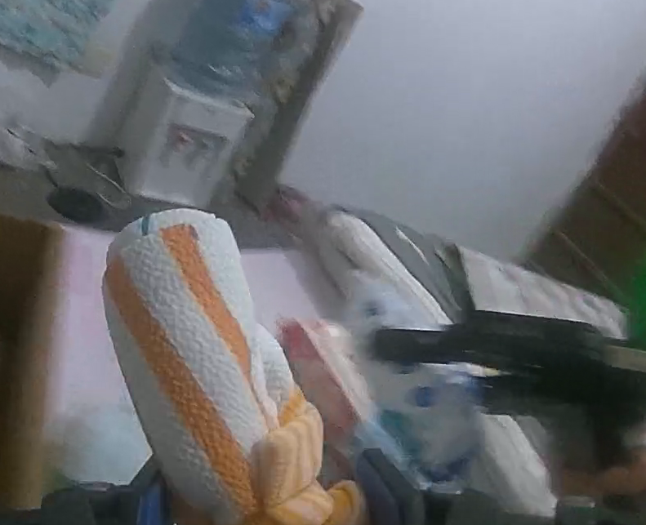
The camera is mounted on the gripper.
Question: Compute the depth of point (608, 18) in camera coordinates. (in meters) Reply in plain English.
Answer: About 2.48 meters.

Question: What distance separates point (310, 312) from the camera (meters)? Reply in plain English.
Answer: 0.71 meters, roughly.

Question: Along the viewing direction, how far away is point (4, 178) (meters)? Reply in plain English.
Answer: I'd estimate 1.51 meters.

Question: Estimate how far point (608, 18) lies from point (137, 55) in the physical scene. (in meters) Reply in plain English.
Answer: I get 2.09 meters.

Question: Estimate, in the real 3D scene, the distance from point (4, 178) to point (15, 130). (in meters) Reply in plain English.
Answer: It's about 0.21 meters.

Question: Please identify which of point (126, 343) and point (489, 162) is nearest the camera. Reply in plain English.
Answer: Point (126, 343) sits closer.

